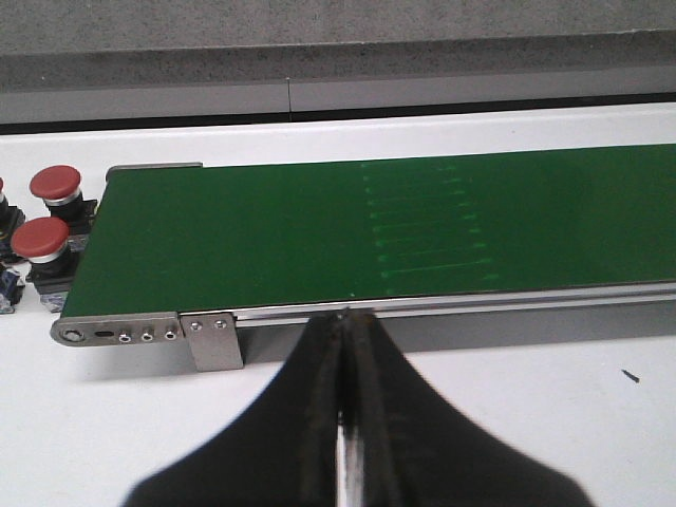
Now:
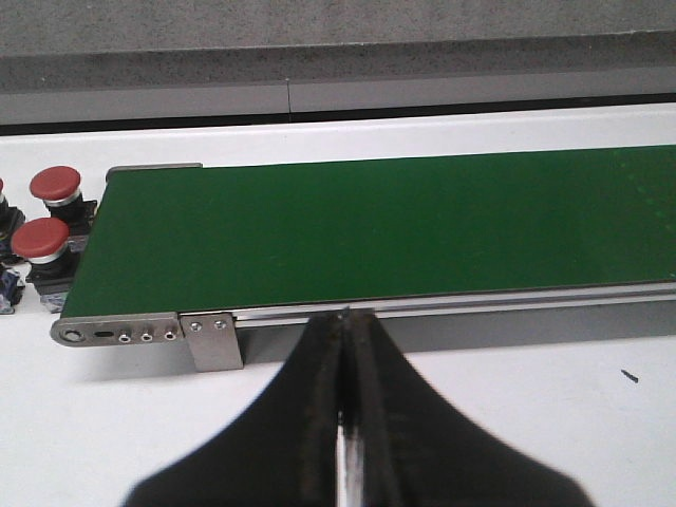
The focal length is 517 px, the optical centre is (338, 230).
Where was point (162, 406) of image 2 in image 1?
[162, 405]
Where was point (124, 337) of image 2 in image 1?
[124, 337]
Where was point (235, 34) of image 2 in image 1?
[235, 33]
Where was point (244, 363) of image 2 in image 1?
[244, 363]
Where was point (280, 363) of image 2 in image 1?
[280, 363]
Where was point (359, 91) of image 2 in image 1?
[360, 90]
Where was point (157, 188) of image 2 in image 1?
[157, 187]
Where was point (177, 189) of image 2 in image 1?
[178, 188]
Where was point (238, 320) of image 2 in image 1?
[238, 320]
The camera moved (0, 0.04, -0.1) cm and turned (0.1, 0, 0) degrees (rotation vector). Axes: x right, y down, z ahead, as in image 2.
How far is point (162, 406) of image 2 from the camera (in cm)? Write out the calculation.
Match in image 1: (162, 405)
Lens distortion: small
Without the rotation = (162, 405) rotated by (-0.1, 0, 0) degrees = (162, 406)
Shift in x = 162 - 162 = 0 px, too small to triangulate
Estimated depth ≈ 36.5 cm
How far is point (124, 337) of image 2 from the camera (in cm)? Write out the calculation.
Match in image 1: (124, 337)
Lens distortion: small
Without the rotation = (124, 337) rotated by (-0.1, 0, 0) degrees = (124, 338)
Shift in y = 338 - 337 = 1 px, too small to triangulate
Estimated depth ≈ 33.9 cm
